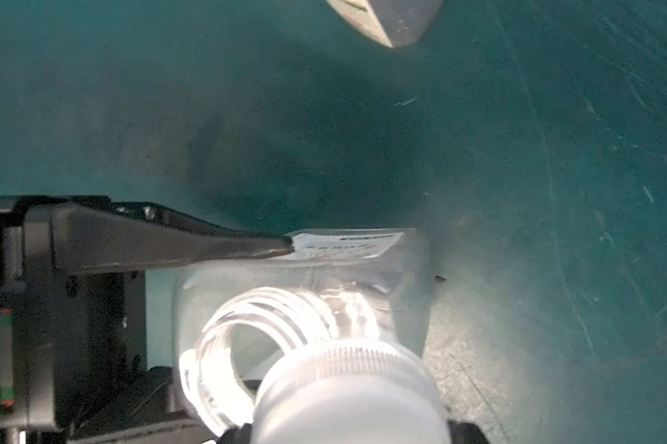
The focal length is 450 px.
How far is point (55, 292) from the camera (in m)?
0.15
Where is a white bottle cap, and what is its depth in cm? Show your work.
Position in the image: (350, 437)
Opposite edges: (250, 442), (450, 442)
Apparent span = 450 - 250 = 200 px
Actual span: about 3.6 cm
Depth = focal length * actual span / apparent span = 450 * 3.6 / 200 = 8.1 cm
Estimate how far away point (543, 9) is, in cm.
24.7
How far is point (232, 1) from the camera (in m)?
0.30
